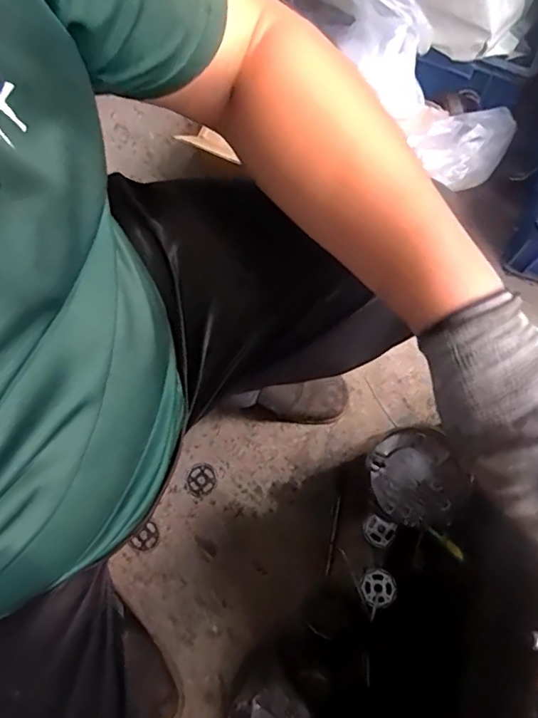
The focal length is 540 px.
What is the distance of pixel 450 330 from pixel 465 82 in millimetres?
825

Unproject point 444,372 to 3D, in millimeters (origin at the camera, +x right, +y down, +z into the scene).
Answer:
(93, 7, 287)

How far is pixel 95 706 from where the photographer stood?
0.40m

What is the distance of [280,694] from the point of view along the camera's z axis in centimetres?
67.4

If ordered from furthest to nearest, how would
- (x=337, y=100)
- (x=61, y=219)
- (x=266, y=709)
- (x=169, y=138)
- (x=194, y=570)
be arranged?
(x=169, y=138)
(x=194, y=570)
(x=266, y=709)
(x=337, y=100)
(x=61, y=219)

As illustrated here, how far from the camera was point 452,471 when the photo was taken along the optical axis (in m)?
0.68

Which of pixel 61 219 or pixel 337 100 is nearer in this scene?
pixel 61 219

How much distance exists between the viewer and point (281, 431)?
849mm

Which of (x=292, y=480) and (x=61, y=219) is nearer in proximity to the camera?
(x=61, y=219)

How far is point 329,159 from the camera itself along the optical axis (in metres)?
0.34

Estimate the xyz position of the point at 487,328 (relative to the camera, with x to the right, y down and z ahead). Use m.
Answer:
(0.113, -0.016, 0.278)

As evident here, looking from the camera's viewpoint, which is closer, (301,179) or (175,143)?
(301,179)

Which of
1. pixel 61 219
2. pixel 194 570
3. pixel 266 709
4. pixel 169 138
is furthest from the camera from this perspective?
pixel 169 138

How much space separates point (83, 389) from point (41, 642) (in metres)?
0.23

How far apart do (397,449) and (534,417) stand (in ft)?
1.47

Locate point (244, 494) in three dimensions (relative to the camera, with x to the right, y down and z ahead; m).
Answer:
(-0.038, 0.208, 0.824)

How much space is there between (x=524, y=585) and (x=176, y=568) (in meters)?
0.48

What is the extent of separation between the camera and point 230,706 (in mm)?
708

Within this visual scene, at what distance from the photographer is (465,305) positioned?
28.6 cm

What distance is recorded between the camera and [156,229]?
1.536 feet

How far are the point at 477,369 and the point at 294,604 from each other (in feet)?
2.01

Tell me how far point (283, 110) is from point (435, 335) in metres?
0.18

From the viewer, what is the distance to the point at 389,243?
0.32m
